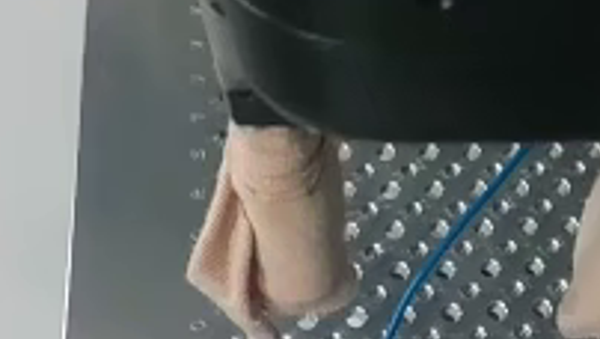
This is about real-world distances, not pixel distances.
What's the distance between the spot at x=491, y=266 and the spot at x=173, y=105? About 0.160 m apart.
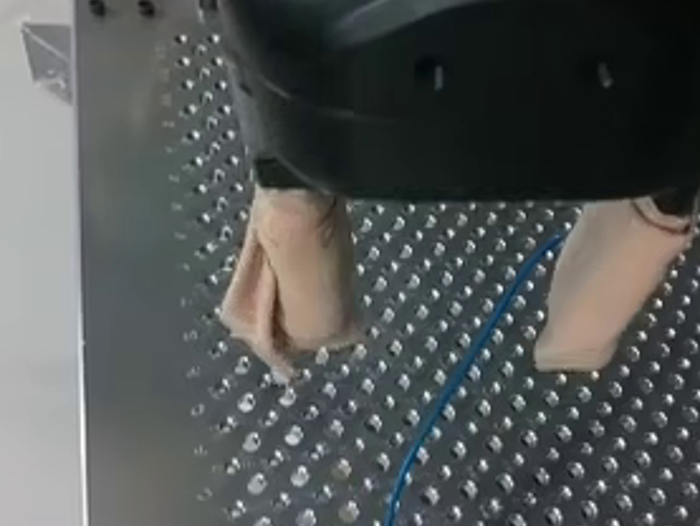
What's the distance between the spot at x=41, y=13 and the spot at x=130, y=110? About 0.132 m apart.
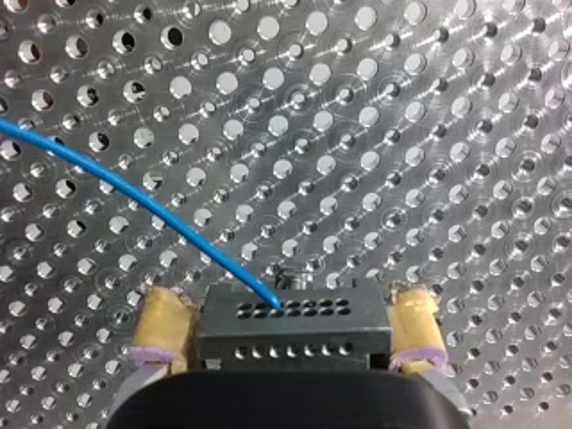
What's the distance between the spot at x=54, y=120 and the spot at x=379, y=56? About 0.143 m apart.
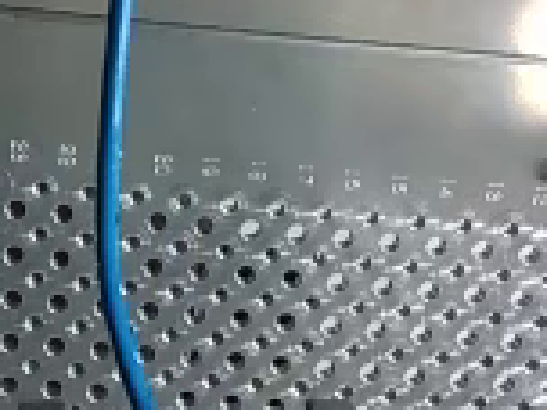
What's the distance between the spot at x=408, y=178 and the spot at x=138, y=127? About 0.116 m apart.
